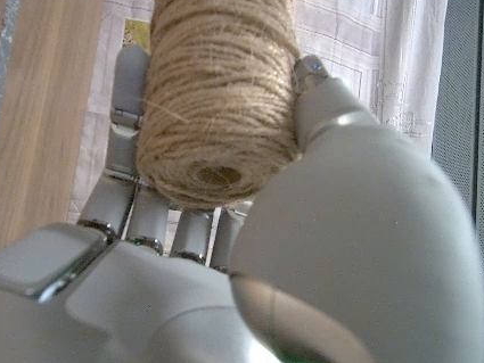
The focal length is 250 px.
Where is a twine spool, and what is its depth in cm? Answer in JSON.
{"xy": [218, 87], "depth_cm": 8.7}
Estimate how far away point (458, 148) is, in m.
1.17
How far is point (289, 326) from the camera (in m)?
0.05
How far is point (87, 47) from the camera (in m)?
0.44
